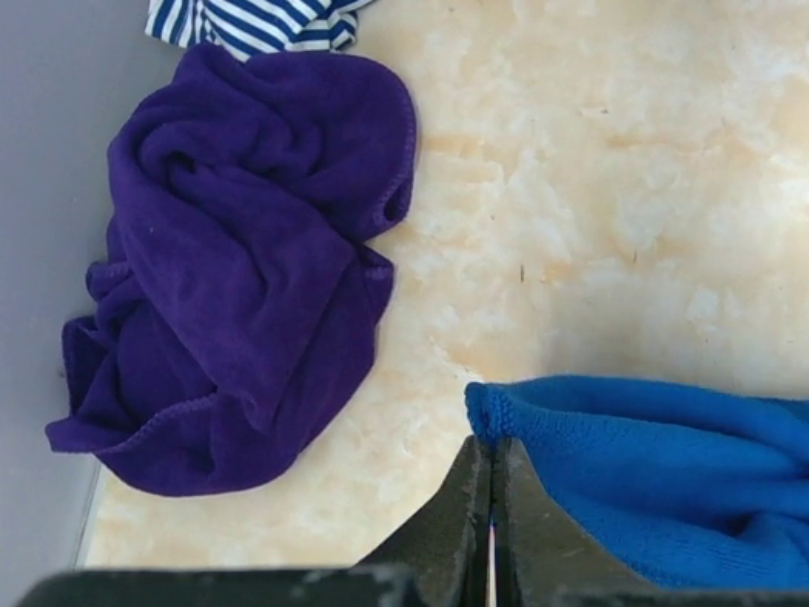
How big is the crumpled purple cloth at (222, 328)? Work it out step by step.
Actual size ~ 23.3 cm
Edges: (181, 495), (292, 53)
Size in the image = sqrt((292 - 181)**2 + (495 - 53)**2) = 456 px
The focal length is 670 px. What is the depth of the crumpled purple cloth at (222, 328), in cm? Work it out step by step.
Depth = focal length * actual size / size in the image = 670 * 23.3 / 456 = 34.2 cm
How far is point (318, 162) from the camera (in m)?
0.356
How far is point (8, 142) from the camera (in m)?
0.332
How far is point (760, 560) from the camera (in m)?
0.255
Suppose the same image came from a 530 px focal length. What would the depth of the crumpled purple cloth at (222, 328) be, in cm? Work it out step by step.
Depth = focal length * actual size / size in the image = 530 * 23.3 / 456 = 27.1 cm
